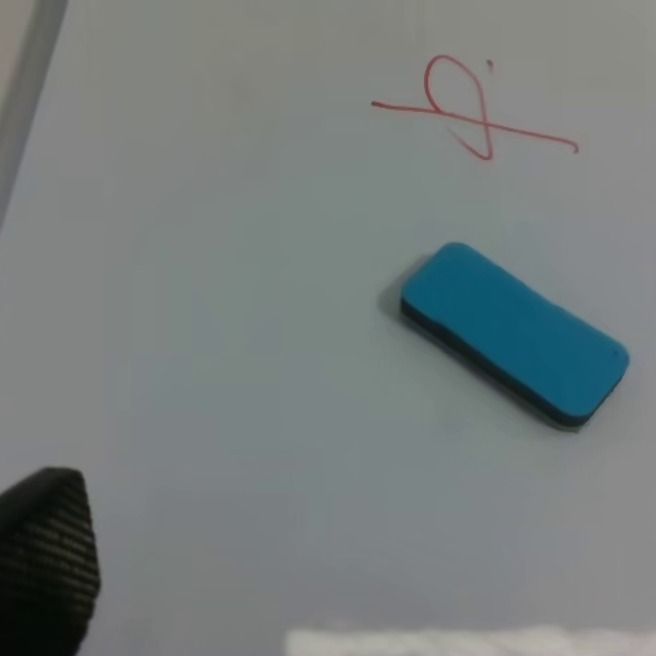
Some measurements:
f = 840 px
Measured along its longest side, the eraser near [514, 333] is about 11cm.
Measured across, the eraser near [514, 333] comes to 5cm.
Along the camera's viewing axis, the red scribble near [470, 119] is 47cm out.
